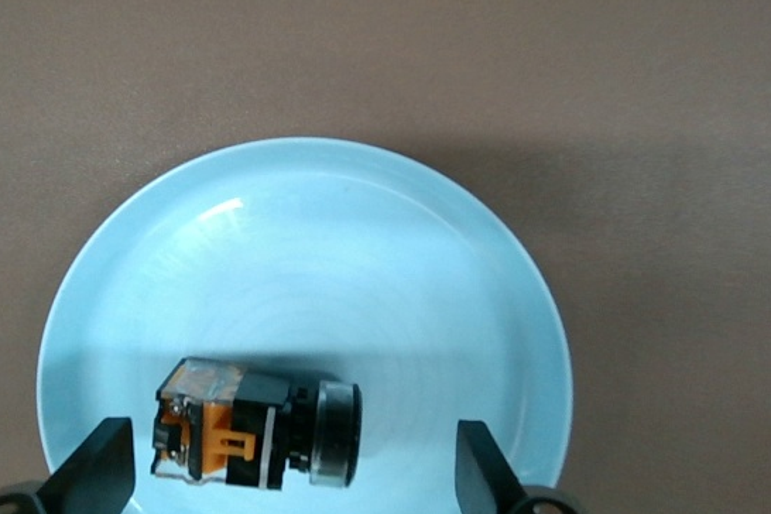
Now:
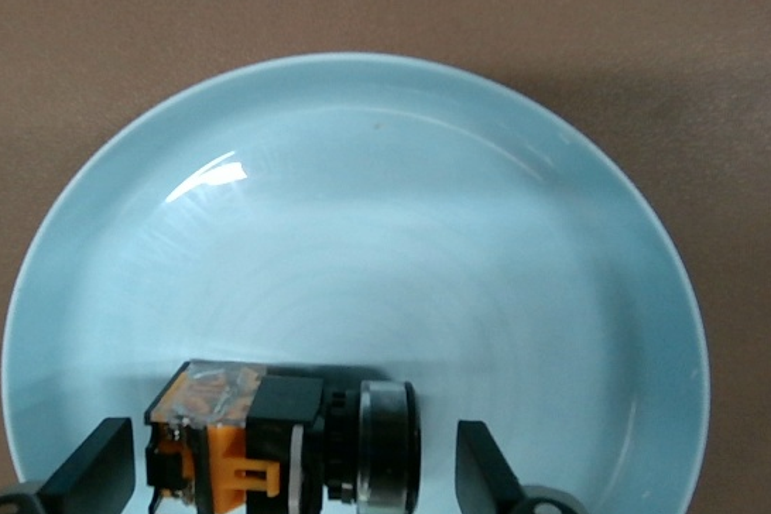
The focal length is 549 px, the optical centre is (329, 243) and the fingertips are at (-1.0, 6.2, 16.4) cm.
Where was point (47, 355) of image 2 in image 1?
[74, 345]
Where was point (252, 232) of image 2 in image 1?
[244, 260]
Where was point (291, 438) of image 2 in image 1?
[266, 416]
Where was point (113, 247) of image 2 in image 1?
[134, 265]
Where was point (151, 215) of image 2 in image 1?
[167, 241]
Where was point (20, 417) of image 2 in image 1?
[48, 392]
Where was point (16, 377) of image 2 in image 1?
[48, 363]
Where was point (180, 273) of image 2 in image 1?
[185, 287]
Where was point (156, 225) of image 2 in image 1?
[170, 249]
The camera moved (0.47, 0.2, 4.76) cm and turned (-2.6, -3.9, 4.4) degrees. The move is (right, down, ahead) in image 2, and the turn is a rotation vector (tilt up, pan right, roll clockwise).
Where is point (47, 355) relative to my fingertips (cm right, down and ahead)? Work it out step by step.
In image 1: (74, 345)
Lens distortion: small
Without the rotation = (74, 345) rotated by (2.6, 3.9, -4.4) degrees = (127, 334)
Disparity in x = 127 - 47 = 80 px
Pixels from centre = 127 - 329 = -202 px
Depth = (focal length * move right - pixels from centre * move ahead) / disparity = (549 * 0.47 - (-202) * 4.76) / 80 = (258.03 - (-961.52)) / 80 = 1219.55 / 80 = 15.2 cm
Right of the camera = (x - centre x) * depth / focal length = (47 - 329) * 15.2 / 549 = -7.8 cm
Down from the camera = (y - centre y) * depth / focal length = (355 - 243) * 15.2 / 549 = 3.1 cm
Offset = (right, down, depth) - fingertips = (-7.8, 3.1, 15.2) - (-1.0, 6.2, 16.4) = (-6.8, -3.1, -1.2) cm
Would the fingertips close on that exact spot? no
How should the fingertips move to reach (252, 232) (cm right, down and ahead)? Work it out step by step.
In image 1: (244, 260)
Lens distortion: small
Without the rotation = (244, 260) rotated by (2.6, 3.9, -4.4) degrees = (283, 240)
Disparity in x = 283 - 252 = 31 px
Pixels from centre = 283 - 329 = -46 px
Depth = (focal length * move right - pixels from centre * move ahead) / disparity = (549 * 0.47 - (-46) * 4.76) / 31 = (258.03 - (-218.96)) / 31 = 476.99 / 31 = 15.4 cm
Right of the camera = (x - centre x) * depth / focal length = (252 - 329) * 15.4 / 549 = -2.2 cm
Down from the camera = (y - centre y) * depth / focal length = (232 - 243) * 15.4 / 549 = -0.3 cm
Offset = (right, down, depth) - fingertips = (-2.2, -0.3, 15.4) - (-1.0, 6.2, 16.4) = (-1.2, -6.5, -1.0) cm
Would the fingertips close on that exact spot? no
